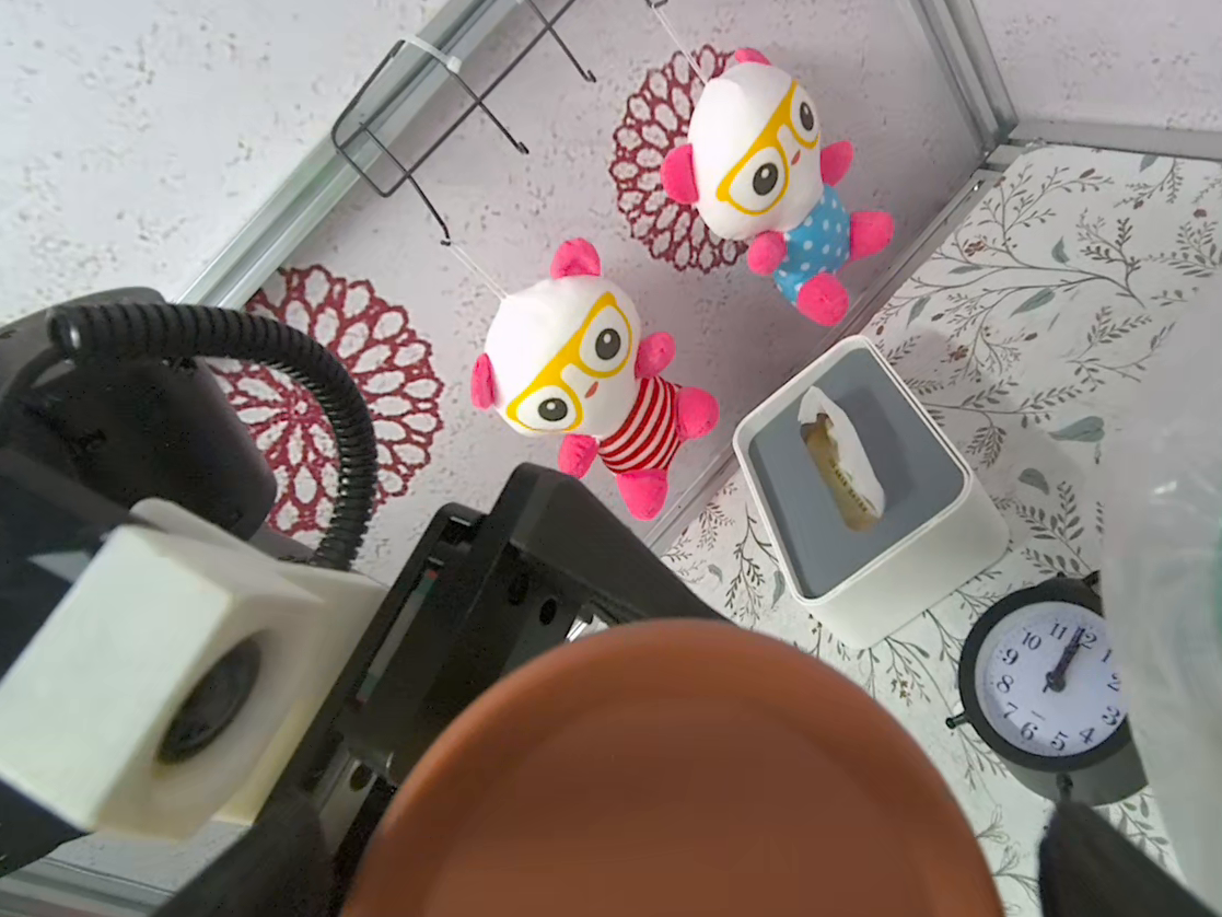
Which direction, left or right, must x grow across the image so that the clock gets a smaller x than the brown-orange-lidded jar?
left
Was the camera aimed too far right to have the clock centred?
no
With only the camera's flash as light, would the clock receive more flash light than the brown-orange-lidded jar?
no
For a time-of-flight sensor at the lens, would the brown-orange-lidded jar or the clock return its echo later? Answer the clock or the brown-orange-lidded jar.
the clock
